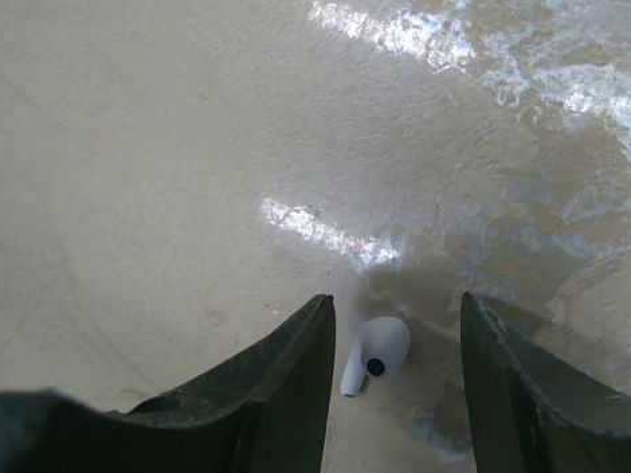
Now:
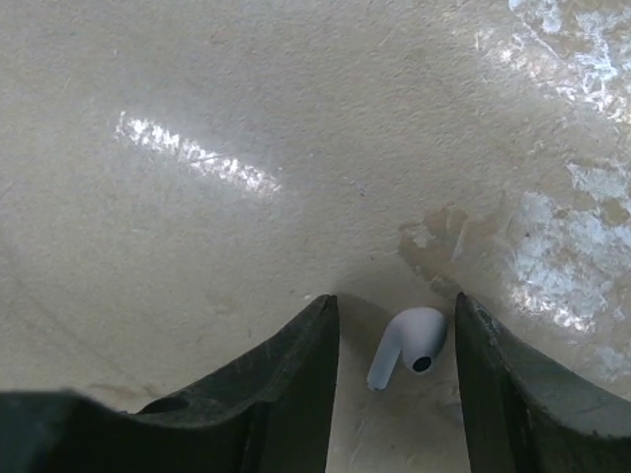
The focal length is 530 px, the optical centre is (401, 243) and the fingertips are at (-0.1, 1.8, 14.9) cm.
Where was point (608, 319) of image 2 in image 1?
[558, 331]
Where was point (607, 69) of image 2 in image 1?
[518, 81]
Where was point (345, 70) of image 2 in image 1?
[296, 110]
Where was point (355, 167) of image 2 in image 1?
[309, 191]
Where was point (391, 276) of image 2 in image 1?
[346, 289]
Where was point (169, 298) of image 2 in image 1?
[177, 313]
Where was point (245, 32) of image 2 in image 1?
[221, 89]
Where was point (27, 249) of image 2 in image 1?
[82, 273]
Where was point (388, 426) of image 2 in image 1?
[357, 442]
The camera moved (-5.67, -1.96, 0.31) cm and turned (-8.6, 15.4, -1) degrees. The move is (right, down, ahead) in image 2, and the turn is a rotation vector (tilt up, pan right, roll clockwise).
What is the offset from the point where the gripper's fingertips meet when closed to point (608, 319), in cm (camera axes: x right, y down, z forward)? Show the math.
In image 1: (558, 331)
Lens distortion: small
Without the rotation = (558, 331) rotated by (8.6, -15.4, 1) degrees = (409, 250)
Parallax in x = 409 - 608 = -199 px
Pixels from centre = 409 - 401 = 8 px
Depth = (focal length * move right - pixels from centre * move ahead) / parallax = (530 * (-5.67) - 8 * 0.31) / (-199) = (-3005.1 - 2.48) / (-199) = -3007.58 / (-199) = 15.1 cm
Right of the camera = (x - centre x) * depth / focal length = (608 - 401) * 15.1 / 530 = 5.9 cm
Down from the camera = (y - centre y) * depth / focal length = (319 - 243) * 15.1 / 530 = 2.2 cm
Offset = (right, down, depth) - fingertips = (5.9, 2.2, 15.1) - (-0.1, 1.8, 14.9) = (6.0, 0.4, 0.2) cm
Between the fingers? no
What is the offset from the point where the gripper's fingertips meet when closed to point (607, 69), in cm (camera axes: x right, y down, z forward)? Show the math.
In image 1: (518, 81)
Lens distortion: small
Without the rotation = (518, 81) rotated by (8.6, -15.4, 1) degrees = (380, -5)
Parallax in x = 380 - 607 = -227 px
Pixels from centre = 380 - 401 = -21 px
Depth = (focal length * move right - pixels from centre * move ahead) / parallax = (530 * (-5.67) - (-21) * 0.31) / (-227) = (-3005.1 - (-6.51)) / (-227) = -2998.59 / (-227) = 13.2 cm
Right of the camera = (x - centre x) * depth / focal length = (607 - 401) * 13.2 / 530 = 5.1 cm
Down from the camera = (y - centre y) * depth / focal length = (69 - 243) * 13.2 / 530 = -4.3 cm
Offset = (right, down, depth) - fingertips = (5.1, -4.3, 13.2) - (-0.1, 1.8, 14.9) = (5.2, -6.1, -1.7) cm
Between the fingers? no
